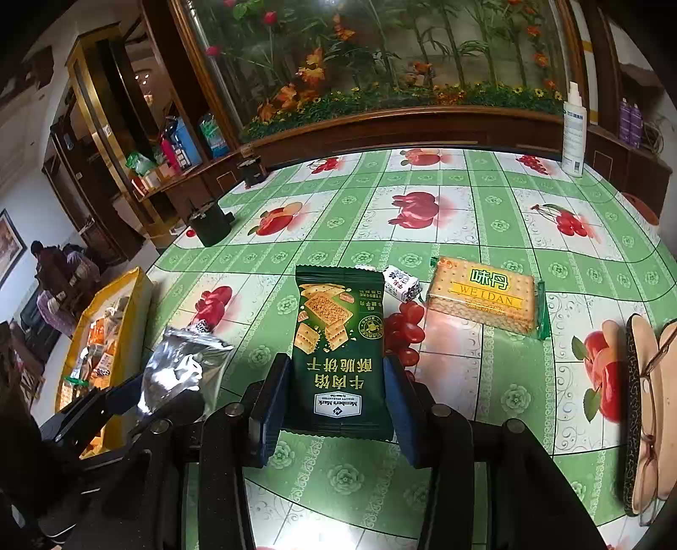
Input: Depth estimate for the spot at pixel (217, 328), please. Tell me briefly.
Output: Somewhere near 25.0 centimeters.
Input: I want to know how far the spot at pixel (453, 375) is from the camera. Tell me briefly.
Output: Maybe 15.5 centimeters.
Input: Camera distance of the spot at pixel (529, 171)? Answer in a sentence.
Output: It's roughly 30.2 centimeters from the lens.
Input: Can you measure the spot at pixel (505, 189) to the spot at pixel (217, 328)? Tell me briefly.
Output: 40.1 centimeters or so.
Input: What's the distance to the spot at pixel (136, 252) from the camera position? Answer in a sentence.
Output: Its depth is about 288.3 centimeters.
